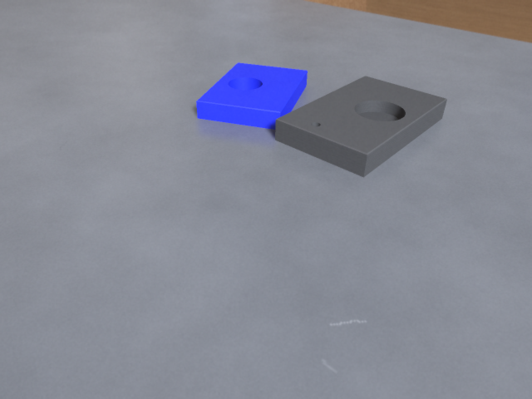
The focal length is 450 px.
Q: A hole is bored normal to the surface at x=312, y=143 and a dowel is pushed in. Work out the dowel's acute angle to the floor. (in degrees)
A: 0
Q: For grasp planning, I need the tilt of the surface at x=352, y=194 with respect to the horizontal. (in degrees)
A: 0
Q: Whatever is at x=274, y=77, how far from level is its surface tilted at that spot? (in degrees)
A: 0
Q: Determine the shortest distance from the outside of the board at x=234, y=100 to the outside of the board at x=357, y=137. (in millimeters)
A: 6
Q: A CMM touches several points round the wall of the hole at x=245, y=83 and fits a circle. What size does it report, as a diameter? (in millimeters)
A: 21
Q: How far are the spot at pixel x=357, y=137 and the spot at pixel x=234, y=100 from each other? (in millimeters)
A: 76
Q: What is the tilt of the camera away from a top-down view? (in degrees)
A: 55
